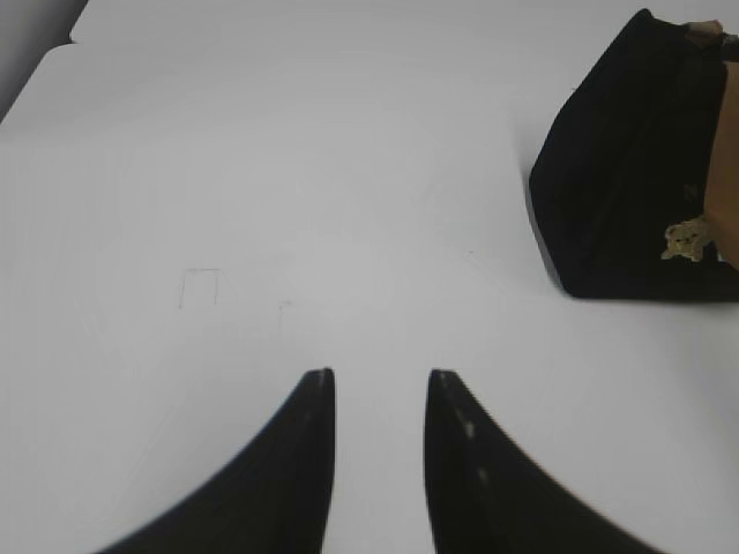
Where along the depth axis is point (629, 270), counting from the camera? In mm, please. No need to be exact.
About 337 mm from the camera.
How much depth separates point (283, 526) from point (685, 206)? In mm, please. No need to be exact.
Around 240 mm deeper.
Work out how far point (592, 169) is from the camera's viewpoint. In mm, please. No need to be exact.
I'd say 327 mm.
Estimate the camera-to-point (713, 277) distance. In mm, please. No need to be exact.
Close to 331 mm.
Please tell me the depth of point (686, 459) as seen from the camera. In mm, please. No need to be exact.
The camera is 291 mm from point (686, 459).
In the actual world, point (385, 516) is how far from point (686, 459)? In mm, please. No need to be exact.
Roughly 157 mm.
